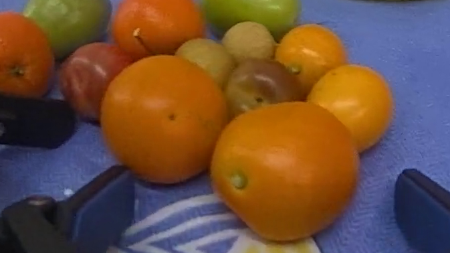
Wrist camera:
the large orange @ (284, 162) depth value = 12.8 centimeters
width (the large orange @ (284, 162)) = 3.8 centimeters
